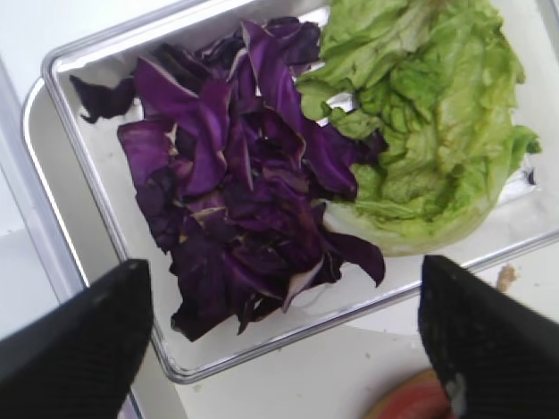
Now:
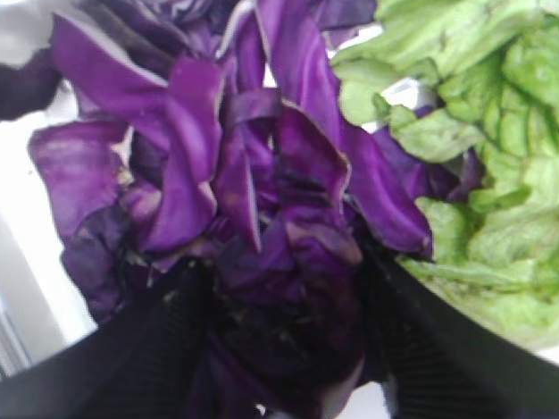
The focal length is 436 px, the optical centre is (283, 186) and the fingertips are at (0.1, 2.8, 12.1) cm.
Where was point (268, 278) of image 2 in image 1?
[257, 210]
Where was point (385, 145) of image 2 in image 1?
[330, 133]
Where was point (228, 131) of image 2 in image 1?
[233, 120]
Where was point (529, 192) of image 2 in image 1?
[407, 151]
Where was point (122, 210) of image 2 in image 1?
[171, 171]
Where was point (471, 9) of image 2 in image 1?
[367, 50]
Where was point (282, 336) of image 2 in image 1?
[269, 249]
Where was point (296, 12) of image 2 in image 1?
[272, 55]
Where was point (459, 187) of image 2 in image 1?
[370, 152]
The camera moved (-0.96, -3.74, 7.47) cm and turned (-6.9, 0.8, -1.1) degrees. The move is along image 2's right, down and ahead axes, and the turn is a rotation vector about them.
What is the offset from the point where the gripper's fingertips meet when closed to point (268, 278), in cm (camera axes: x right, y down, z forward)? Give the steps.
Match in image 1: (257, 210)
Lens distortion: small
Without the rotation = (257, 210) rotated by (6.9, -0.8, 1.1) degrees = (251, 157)
Shift in y = 157 - 278 = -121 px
Pixels from centre = 157 - 186 = -29 px
Depth = (focal length * move down - pixels from centre * move ahead) / shift = (436 * (-3.74) - (-29) * 7.47) / (-121) = (-1630.64 - (-216.63)) / (-121) = -1414.01 / (-121) = 11.7 cm
Right of the camera = (x - centre x) * depth / focal length = (268 - 283) * 11.7 / 436 = -0.4 cm
Down from the camera = (y - centre y) * depth / focal length = (278 - 186) * 11.7 / 436 = 2.5 cm
From the fingertips = (right, down, depth) - fingertips = (-0.4, 2.5, 11.7) - (0.1, 2.8, 12.1) = (-0.5, -0.3, -0.4) cm
Would closing now pinch that exact spot? yes
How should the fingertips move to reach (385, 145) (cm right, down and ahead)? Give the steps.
Match in image 1: (330, 133)
Lens distortion: small
Without the rotation = (330, 133) rotated by (6.9, -0.8, 1.1) degrees = (326, 80)
Shift in y = 80 - 145 = -65 px
Pixels from centre = 80 - 186 = -106 px
Depth = (focal length * move down - pixels from centre * move ahead) / shift = (436 * (-3.74) - (-106) * 7.47) / (-65) = (-1630.64 - (-791.82)) / (-65) = -838.82 / (-65) = 12.9 cm
Right of the camera = (x - centre x) * depth / focal length = (385 - 283) * 12.9 / 436 = 3.0 cm
Down from the camera = (y - centre y) * depth / focal length = (145 - 186) * 12.9 / 436 = -1.2 cm
From the fingertips = (right, down, depth) - fingertips = (3.0, -1.2, 12.9) - (0.1, 2.8, 12.1) = (2.9, -4.0, 0.8) cm
Would closing now pinch that exact spot? no
